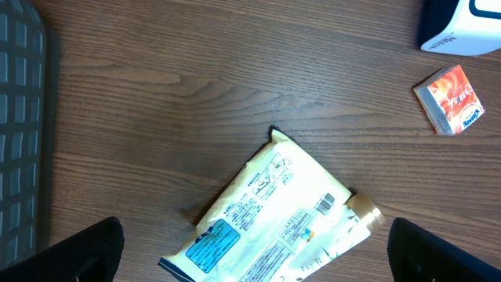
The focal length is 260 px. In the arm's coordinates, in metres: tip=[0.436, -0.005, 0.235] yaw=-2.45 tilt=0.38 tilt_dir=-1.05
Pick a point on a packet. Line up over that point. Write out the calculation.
Packet: pixel (284, 222)
Where the gripper would land: (238, 152)
Offset right in the image ≈ 0.055 m
Offset up in the image ≈ -0.079 m
Image right, in the arm's axes = (cos(yaw), sin(yaw)) = (cos(-2.45), sin(-2.45)) = (-0.770, -0.638)
Image up, in the arm's axes = (-sin(yaw), cos(yaw)) = (0.638, -0.770)
Move = offset right × image right + offset up × image up = 0.055 × (-0.770, -0.638) + (-0.079) × (0.638, -0.770) = (-0.093, 0.026) m
Target = tip + move = (0.436, -0.005) + (-0.093, 0.026) = (0.343, 0.021) m
Length of the move = √((-0.093)² + 0.026²) = 0.097 m
Lined up already (within 0.02 m)? 0.097 ≥ 0.02, so no
